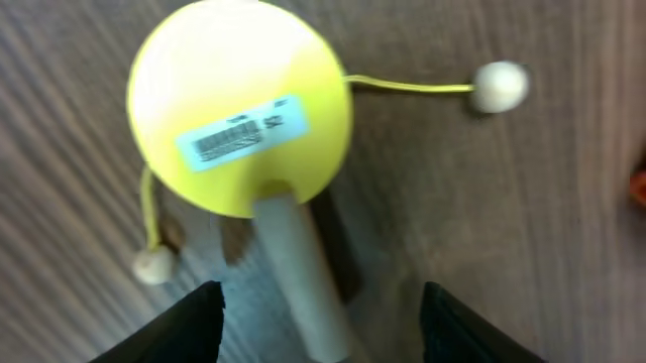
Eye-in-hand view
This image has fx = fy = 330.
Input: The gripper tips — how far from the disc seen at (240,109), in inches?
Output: 2.2 in
